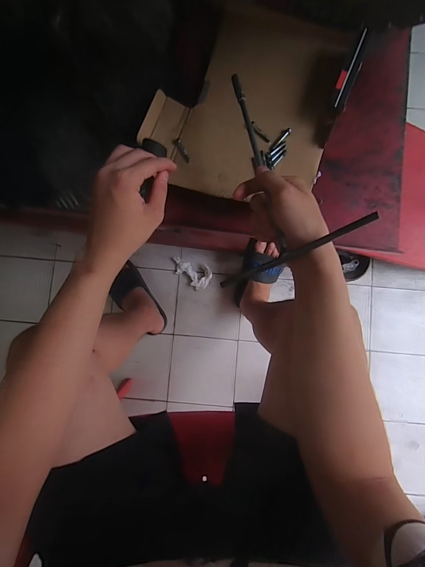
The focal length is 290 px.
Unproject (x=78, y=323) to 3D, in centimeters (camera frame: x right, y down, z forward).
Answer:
(-14.1, 4.2, 30.8)

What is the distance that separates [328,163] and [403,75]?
185mm

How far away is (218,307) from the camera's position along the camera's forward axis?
887 millimetres

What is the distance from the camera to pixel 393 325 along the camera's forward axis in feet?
2.89

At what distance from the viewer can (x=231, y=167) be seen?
0.45m

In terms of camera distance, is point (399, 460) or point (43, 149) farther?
point (399, 460)

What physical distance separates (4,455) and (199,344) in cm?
64.9

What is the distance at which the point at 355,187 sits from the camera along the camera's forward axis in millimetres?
449

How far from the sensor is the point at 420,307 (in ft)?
2.85

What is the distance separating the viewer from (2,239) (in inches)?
34.52

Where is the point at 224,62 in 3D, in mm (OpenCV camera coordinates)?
(18, -336, 446)

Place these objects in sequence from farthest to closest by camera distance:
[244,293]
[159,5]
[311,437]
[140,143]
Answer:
[244,293], [159,5], [140,143], [311,437]

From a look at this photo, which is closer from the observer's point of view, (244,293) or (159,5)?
(159,5)

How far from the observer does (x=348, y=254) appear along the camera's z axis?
2.900ft

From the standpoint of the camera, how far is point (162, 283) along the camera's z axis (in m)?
0.89

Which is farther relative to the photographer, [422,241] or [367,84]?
[422,241]

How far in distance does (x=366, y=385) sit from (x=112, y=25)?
62.4 cm

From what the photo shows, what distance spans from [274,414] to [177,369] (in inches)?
21.37

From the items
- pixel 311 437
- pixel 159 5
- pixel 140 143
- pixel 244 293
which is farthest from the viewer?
pixel 244 293

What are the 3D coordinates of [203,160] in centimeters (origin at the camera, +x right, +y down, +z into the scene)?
(-1.4, -18.8, 44.6)

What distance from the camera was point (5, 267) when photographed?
35.26 inches

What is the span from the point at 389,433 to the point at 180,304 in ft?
2.36

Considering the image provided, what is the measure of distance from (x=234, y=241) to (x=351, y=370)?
22.01 inches
